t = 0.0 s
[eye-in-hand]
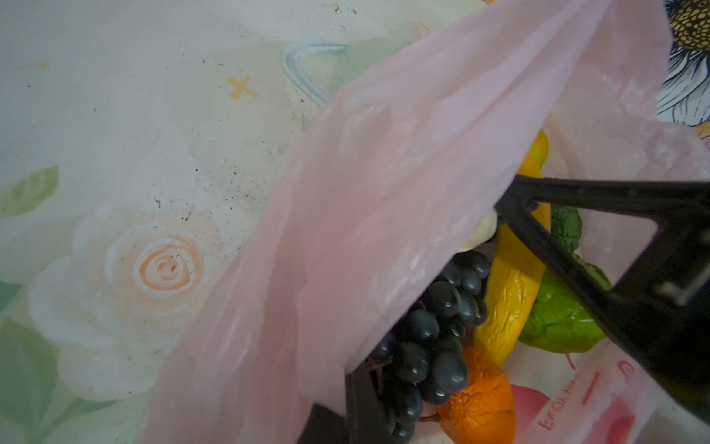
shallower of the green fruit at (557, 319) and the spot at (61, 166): The spot at (61, 166).
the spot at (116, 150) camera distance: 0.157 meters.
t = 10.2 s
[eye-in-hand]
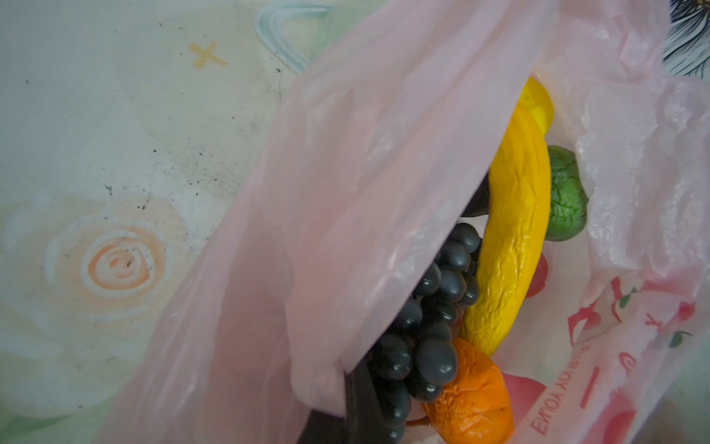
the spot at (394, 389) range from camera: 0.111 meters.
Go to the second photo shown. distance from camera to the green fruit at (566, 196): 0.172 meters.
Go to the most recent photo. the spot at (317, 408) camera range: 0.066 meters.
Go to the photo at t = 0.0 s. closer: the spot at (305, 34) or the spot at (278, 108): The spot at (278, 108).
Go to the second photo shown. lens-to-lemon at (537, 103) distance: 0.156 meters.
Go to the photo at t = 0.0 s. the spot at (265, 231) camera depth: 0.169 meters.
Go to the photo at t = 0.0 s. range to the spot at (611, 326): 0.093 meters.
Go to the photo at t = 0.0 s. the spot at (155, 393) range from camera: 0.132 meters.
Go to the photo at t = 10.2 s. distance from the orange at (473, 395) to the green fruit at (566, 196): 0.140 meters.
